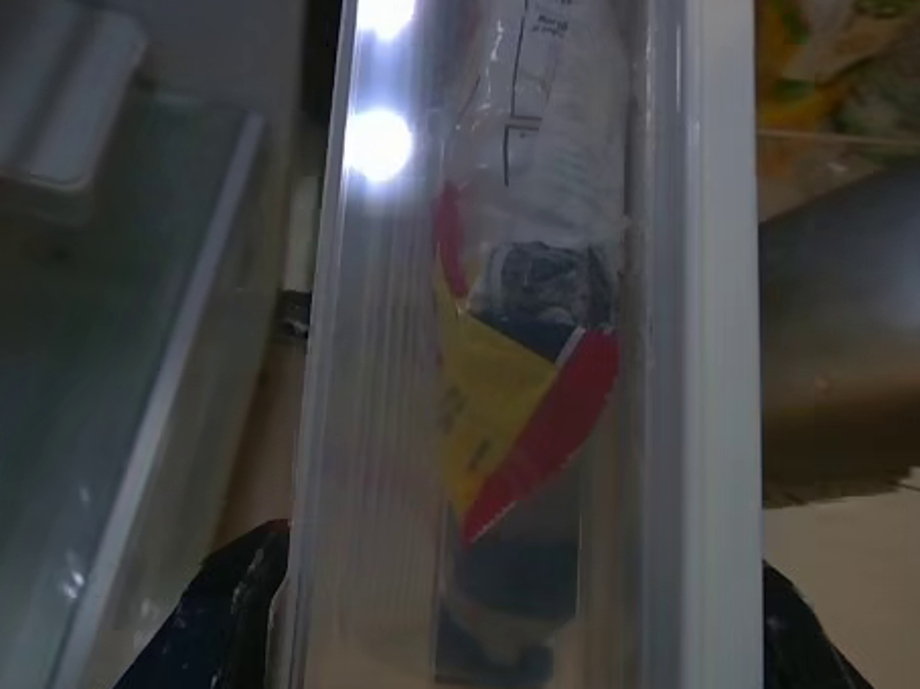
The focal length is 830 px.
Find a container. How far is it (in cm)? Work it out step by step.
Location: (580, 422)
Edges: (296, 466), (758, 466)
Span in the image = 758 - 296 = 462 px
Real span ~ 5.0 cm
Depth = focal length * real span / span in the image = 830 * 5.0 / 462 = 9.0 cm
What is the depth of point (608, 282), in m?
0.098
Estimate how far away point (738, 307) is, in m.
0.078
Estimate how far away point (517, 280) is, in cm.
10.2
